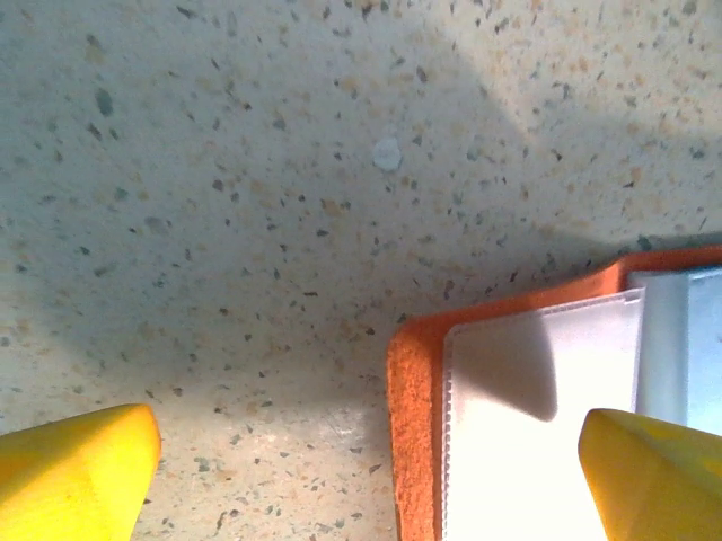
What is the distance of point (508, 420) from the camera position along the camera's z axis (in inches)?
4.53

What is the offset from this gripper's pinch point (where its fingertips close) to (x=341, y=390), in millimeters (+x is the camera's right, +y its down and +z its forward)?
(-6, -3, 20)

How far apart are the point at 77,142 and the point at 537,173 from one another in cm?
10.8

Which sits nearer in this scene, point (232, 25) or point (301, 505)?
point (232, 25)

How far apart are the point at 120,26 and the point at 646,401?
0.525ft

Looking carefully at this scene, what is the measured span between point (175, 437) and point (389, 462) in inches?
2.20

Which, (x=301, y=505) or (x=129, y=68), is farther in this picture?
(x=301, y=505)

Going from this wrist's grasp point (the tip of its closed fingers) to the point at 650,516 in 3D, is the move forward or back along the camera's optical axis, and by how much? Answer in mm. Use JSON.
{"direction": "back", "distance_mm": 21}

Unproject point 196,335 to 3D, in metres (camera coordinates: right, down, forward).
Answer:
(-0.040, 0.016, 0.107)

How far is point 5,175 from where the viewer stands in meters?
0.096

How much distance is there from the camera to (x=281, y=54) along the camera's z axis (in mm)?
99

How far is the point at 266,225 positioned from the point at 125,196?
32 millimetres

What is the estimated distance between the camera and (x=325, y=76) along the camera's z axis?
3.95 inches

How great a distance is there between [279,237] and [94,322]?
48 mm

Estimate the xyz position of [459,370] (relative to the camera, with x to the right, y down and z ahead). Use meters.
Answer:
(0.025, 0.025, 0.111)

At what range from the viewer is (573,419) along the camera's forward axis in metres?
0.118

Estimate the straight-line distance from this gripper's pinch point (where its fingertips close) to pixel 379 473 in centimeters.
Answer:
3.3

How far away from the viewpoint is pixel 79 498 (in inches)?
2.73

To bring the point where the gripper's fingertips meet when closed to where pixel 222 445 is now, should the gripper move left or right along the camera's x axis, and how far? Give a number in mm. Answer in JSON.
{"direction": "left", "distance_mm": 37}

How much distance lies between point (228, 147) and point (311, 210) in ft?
0.078

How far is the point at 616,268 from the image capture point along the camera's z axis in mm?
115

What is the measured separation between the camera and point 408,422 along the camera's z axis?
4.43 inches

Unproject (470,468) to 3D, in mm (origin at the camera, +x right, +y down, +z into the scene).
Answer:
(29, 53, 117)

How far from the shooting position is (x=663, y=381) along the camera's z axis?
0.384ft
